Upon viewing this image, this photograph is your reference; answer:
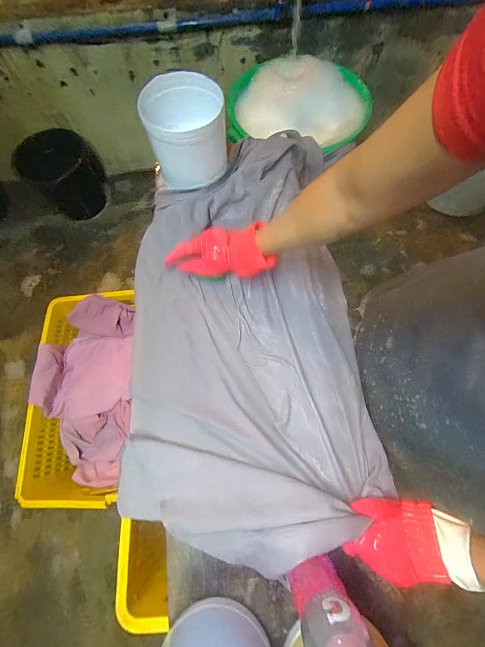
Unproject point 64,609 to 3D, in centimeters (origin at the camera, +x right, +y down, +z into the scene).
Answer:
(-58.2, 93.4, 90.8)

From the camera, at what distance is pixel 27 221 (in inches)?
53.74

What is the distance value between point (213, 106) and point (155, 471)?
2.264 ft

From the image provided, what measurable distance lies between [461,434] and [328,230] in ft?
1.22

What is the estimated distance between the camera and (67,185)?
52.72 inches

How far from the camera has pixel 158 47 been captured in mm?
974

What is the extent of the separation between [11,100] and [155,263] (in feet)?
3.93

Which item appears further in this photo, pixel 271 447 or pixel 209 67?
pixel 209 67

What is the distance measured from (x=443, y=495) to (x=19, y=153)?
72.87 inches

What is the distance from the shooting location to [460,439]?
43.1cm

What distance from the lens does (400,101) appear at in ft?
4.14

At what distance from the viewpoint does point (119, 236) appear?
135.7cm

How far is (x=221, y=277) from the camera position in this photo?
54.9 cm

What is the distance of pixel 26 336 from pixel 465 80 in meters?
1.47

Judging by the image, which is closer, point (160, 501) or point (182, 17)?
point (160, 501)

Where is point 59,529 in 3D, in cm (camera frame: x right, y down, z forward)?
(-64.6, 72.4, 98.1)

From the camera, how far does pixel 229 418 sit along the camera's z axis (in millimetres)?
475

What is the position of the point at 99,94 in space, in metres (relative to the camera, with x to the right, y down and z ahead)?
(-0.575, -0.921, 1.121)

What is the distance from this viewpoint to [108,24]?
0.86 m

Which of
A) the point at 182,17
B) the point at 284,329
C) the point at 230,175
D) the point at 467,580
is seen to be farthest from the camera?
the point at 182,17

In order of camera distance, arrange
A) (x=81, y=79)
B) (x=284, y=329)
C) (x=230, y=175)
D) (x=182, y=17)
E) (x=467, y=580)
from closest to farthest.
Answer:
(x=467, y=580), (x=284, y=329), (x=230, y=175), (x=182, y=17), (x=81, y=79)

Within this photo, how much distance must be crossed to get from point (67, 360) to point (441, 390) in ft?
3.43

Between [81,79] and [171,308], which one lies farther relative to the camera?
[81,79]
